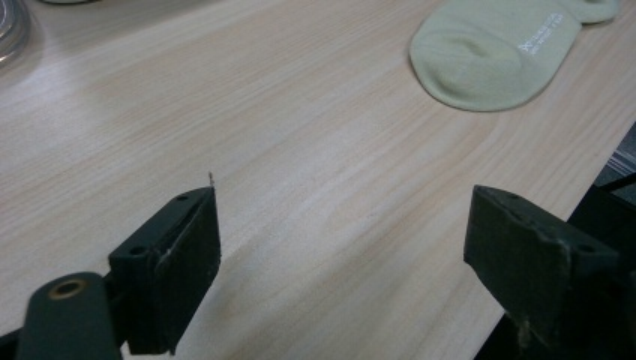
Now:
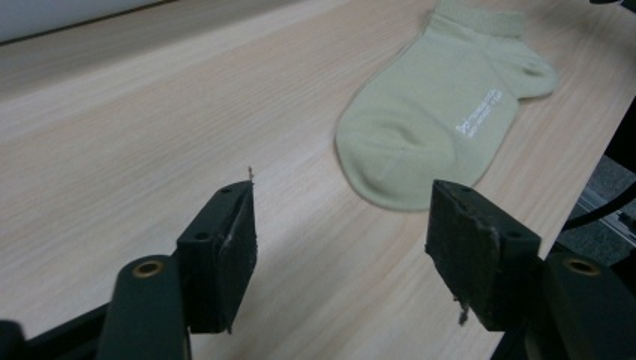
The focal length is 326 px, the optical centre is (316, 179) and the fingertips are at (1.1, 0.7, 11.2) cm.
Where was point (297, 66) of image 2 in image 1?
out of view
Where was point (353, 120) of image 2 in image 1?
[424, 38]
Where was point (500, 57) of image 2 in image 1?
out of view
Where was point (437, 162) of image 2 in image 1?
[505, 68]
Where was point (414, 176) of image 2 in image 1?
[485, 78]
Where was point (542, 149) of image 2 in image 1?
[605, 65]
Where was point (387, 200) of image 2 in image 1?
[461, 101]
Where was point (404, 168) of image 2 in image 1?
[476, 71]
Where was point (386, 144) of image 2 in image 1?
[457, 54]
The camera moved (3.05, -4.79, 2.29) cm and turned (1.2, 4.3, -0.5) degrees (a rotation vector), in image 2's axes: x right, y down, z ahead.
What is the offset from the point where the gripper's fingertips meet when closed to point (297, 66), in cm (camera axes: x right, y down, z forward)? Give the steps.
In image 1: out of view, so can't triangulate
Depth by eye ≈ 18.7 cm
Right of the camera = (x - centre x) × depth / focal length = (297 - 316) × 18.7 / 326 = -1.1 cm
Down from the camera = (y - centre y) × depth / focal length = (66 - 179) × 18.7 / 326 = -6.5 cm
Offset = (right, down, depth) - fingertips = (-1.1, -6.5, 18.7) - (1.1, 0.7, 11.2) = (-2.2, -7.2, 7.5) cm
Between the fingers? no
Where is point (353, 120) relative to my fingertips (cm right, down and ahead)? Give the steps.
In image 1: (424, 38)
Lens distortion: small
Without the rotation = (424, 38) rotated by (-1.2, -4.3, 0.5) degrees = (398, 50)
Shift in y = 50 - 120 = -70 px
Pixels from centre = 50 - 179 = -129 px
Depth = (focal length × move down - pixels from centre × move ahead) / shift = (326 × (-4.79) - (-129) × 2.29) / (-70) = (-1561.54 - (-295.41)) / (-70) = -1266.13 / (-70) = 18.1 cm
Right of the camera = (x - centre x) × depth / focal length = (353 - 316) × 18.1 / 326 = 2.1 cm
Down from the camera = (y - centre y) × depth / focal length = (120 - 179) × 18.1 / 326 = -3.3 cm
Offset = (right, down, depth) - fingertips = (2.1, -3.3, 18.1) - (1.1, 0.7, 11.2) = (1.0, -4.0, 6.9) cm
Between the fingers? no
